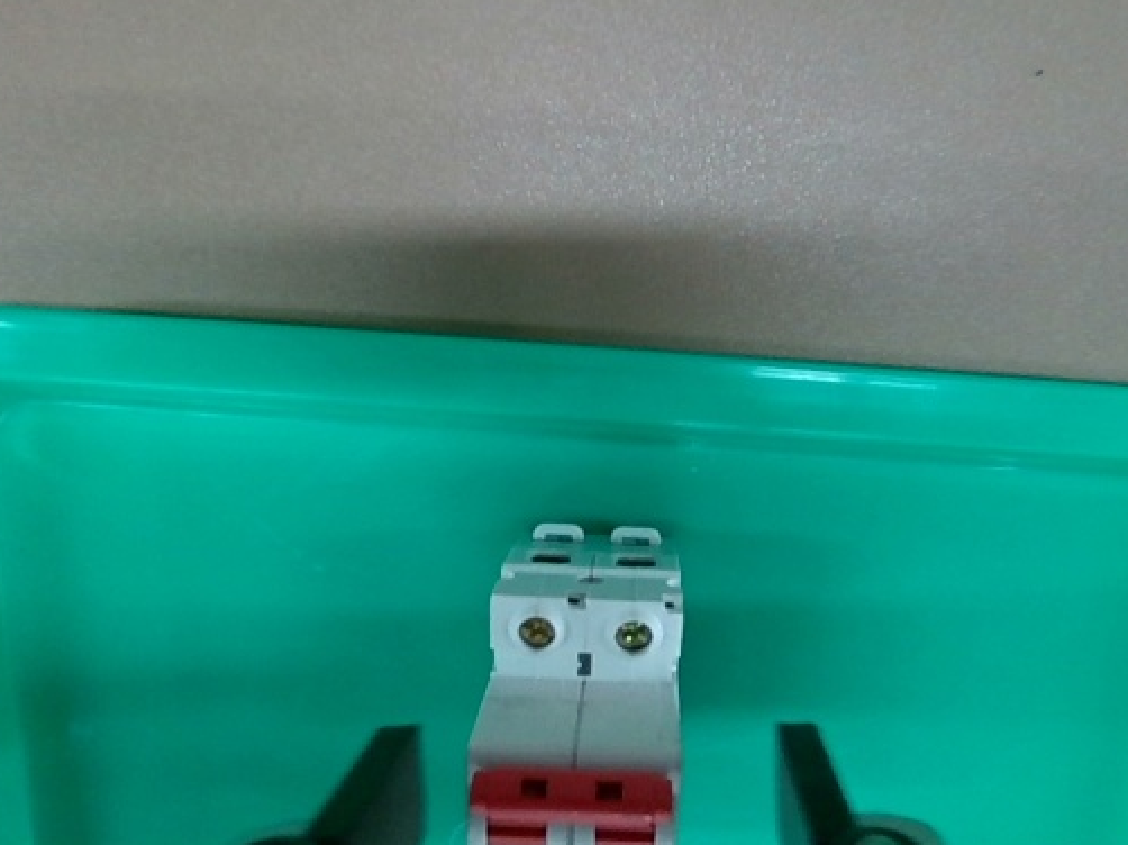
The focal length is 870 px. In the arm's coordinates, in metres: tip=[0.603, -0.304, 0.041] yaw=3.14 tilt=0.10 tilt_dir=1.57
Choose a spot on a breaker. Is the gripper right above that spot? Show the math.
Breaker: pixel (578, 812)
Spot straight below the gripper: (597, 760)
Offset right in the picture ~ -0.002 m
Offset up in the picture ~ 0.007 m (measured parallel to the ground, though from here the point appears below the landing spot)
Picture right, in the arm's axes = (cos(yaw), sin(yaw)) = (cos(3.14), sin(3.14)) = (-1.000, 0.002)
Picture up, in the arm's axes = (-sin(yaw), cos(yaw)) = (-0.002, -1.000)
Move = offset right * picture right + offset up * picture up = -0.002 * (-1.000, 0.002) + 0.007 * (-0.002, -1.000) = (0.002, -0.007) m
Goal = tip + move = (0.603, -0.304) + (0.002, -0.007) = (0.605, -0.311) m
Distance to move = sqrt(0.002**2 + (-0.007)**2) = 0.007 m
Lined up (within 0.02 m)? 0.007 < 0.02, so yes
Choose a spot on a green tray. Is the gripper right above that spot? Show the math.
Green tray: pixel (1010, 419)
Spot straight below the gripper: (597, 760)
Offset right in the picture ~ 0.083 m
Offset up in the picture ~ 0.060 m
Picture right, in the arm's axes = (cos(yaw), sin(yaw)) = (cos(3.14), sin(3.14)) = (-1.000, 0.002)
Picture up, in the arm's axes = (-sin(yaw), cos(yaw)) = (-0.002, -1.000)
Move = offset right * picture right + offset up * picture up = 0.083 * (-1.000, 0.002) + 0.060 * (-0.002, -1.000) = (-0.083, -0.060) m
Goal = tip + move = (0.603, -0.304) + (-0.083, -0.060) = (0.520, -0.364) m
Distance to move = sqrt((-0.083)**2 + (-0.060)**2) = 0.102 m
Lined up (within 0.02 m)? 0.102 >= 0.02, so no
